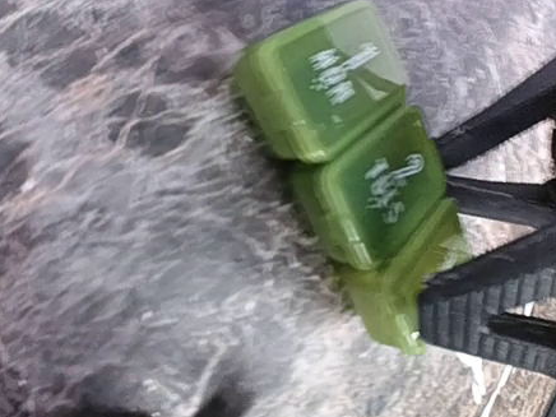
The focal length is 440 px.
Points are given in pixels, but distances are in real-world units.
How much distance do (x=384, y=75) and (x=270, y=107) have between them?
31 millimetres

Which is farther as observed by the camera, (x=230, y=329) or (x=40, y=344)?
(x=230, y=329)

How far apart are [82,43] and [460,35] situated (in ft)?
0.512

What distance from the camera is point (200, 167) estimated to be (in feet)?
0.326

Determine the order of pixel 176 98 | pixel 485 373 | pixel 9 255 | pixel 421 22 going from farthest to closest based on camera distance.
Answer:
pixel 485 373
pixel 421 22
pixel 176 98
pixel 9 255

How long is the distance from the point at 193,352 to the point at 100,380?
0.023m

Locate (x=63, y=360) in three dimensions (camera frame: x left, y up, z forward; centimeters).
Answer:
(4.5, -3.2, 8.0)

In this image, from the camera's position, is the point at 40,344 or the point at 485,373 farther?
the point at 485,373

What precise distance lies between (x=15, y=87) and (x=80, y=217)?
3.0 cm

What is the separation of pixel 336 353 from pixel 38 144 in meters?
0.098

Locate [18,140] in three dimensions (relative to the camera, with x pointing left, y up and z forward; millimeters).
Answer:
(51, 14, 75)

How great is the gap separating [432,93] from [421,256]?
0.076 m

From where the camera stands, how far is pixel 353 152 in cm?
9.5

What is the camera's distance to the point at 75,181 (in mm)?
82

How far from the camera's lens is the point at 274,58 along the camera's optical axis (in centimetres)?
8.5

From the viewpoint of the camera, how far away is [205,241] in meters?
0.100

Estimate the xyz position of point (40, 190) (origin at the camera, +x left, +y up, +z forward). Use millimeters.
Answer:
(47, 4, 78)

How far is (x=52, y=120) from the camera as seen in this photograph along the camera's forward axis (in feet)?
0.259

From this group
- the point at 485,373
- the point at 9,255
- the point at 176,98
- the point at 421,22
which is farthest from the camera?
the point at 485,373

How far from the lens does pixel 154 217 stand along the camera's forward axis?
3.65 inches

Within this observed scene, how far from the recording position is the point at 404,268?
0.103 meters

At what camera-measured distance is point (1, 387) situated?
7.2 centimetres

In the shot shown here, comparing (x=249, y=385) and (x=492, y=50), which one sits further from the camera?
(x=492, y=50)
